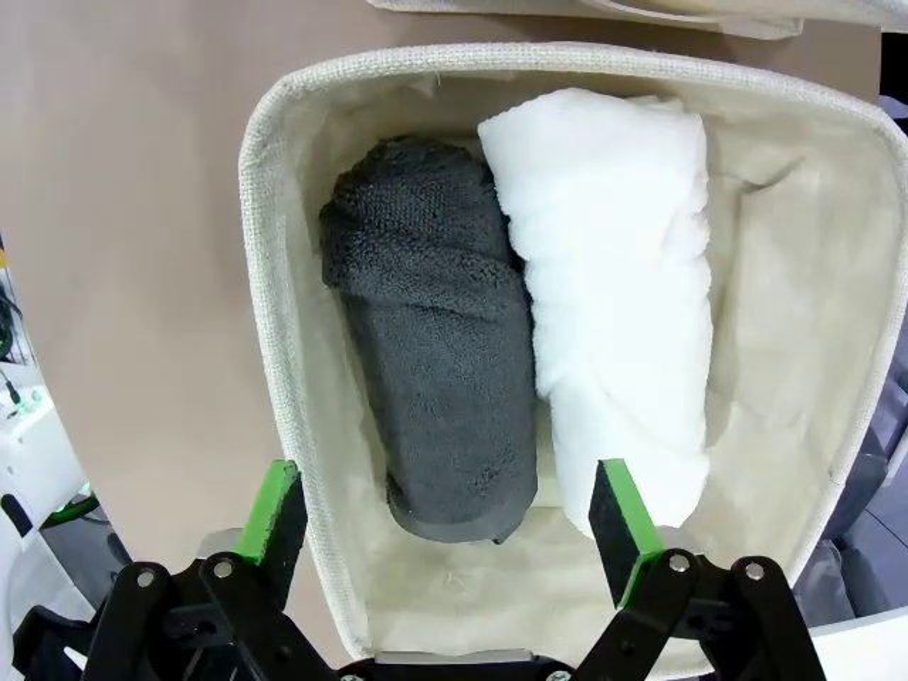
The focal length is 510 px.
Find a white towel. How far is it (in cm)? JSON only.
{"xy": [600, 176], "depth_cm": 15.3}
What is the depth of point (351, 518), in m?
0.223
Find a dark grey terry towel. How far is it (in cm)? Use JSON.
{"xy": [417, 254], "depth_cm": 17.3}
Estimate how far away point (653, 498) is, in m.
0.220
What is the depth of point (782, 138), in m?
0.178
